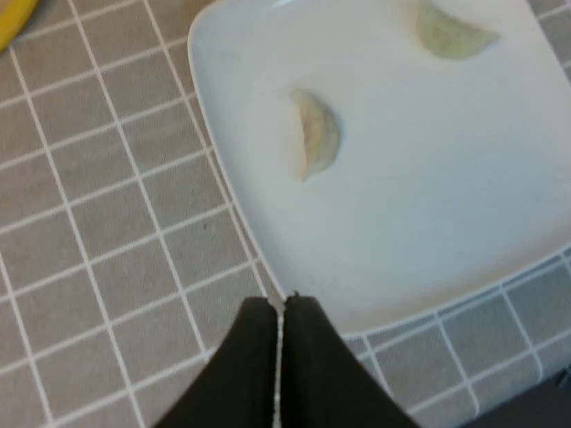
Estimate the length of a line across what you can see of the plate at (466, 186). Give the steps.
True size ~ 23.7 cm
Edge pixels: (235, 197), (553, 55)
Size in pixels = sqrt((553 - 235)**2 + (197 - 55)**2) = 348 px
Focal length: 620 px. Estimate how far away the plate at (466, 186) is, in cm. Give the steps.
Depth = focal length * true size / size in pixels = 620 * 23.7 / 348 = 42.2 cm
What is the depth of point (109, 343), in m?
0.377
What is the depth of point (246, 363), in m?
0.088
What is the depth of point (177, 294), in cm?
38.7
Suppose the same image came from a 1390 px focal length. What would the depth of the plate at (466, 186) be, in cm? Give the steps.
Depth = focal length * true size / size in pixels = 1390 * 23.7 / 348 = 94.7 cm
